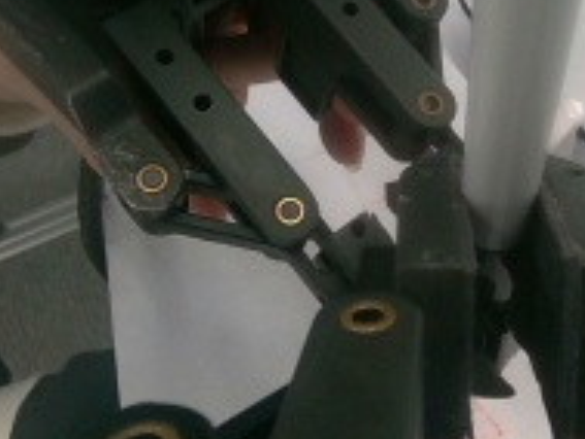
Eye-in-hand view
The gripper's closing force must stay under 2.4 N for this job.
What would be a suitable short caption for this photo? Close-up of a dark mechanical gripper
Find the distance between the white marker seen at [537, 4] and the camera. Estimated at 5.8cm.
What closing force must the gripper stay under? 2.4 N
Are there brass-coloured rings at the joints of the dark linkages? Yes, there are.
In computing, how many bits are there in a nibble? Four bits
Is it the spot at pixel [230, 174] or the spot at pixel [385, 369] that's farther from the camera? I think the spot at pixel [230, 174].
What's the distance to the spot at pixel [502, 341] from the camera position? Close to 10.0cm.
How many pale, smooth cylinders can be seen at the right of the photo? There is one pale cylinder.
